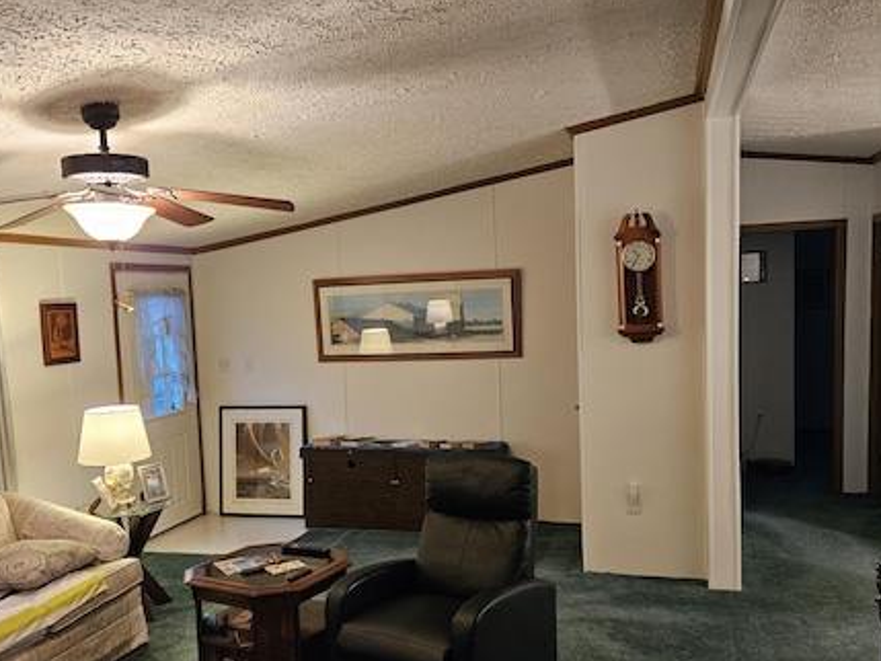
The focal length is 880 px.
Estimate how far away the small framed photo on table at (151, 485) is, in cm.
511.3
